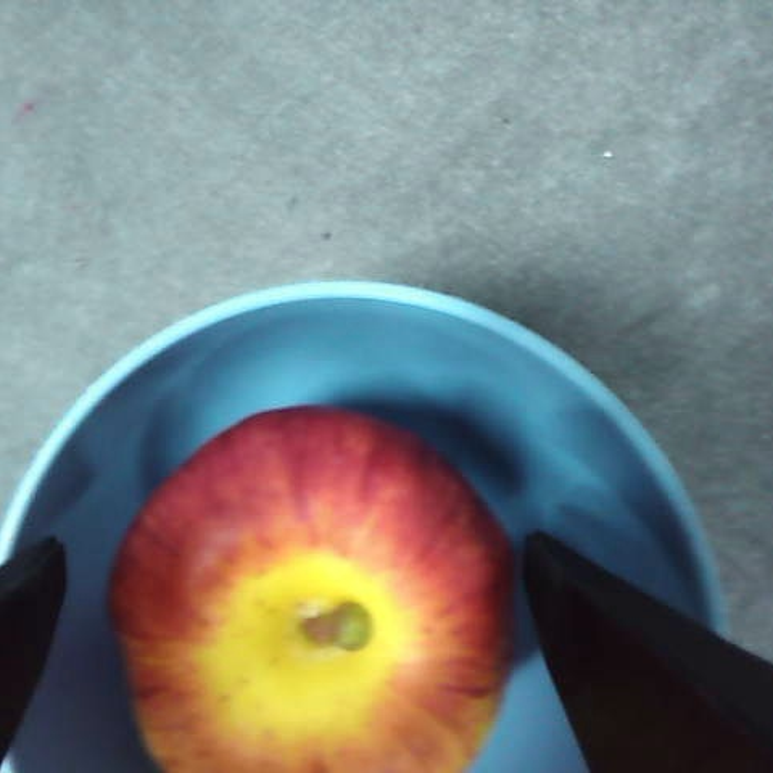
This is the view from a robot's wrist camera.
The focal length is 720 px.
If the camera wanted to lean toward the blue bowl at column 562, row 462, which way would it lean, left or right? Right.
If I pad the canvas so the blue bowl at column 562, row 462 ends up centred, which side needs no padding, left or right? Left.
